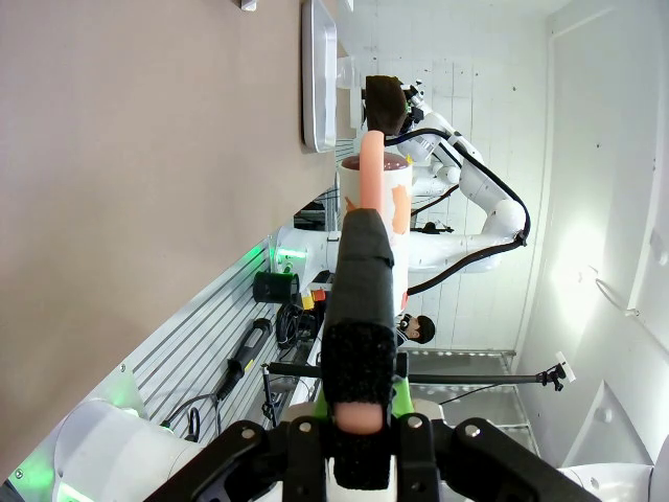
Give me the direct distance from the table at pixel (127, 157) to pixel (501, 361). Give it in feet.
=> ~15.0 feet.
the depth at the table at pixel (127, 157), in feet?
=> ~0.8 feet.
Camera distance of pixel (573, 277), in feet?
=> ~9.5 feet.
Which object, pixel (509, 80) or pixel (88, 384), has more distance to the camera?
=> Pixel (509, 80).
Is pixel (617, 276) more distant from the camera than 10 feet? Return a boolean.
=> False
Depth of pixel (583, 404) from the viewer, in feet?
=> ~7.7 feet.
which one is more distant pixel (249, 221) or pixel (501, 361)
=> Pixel (501, 361).
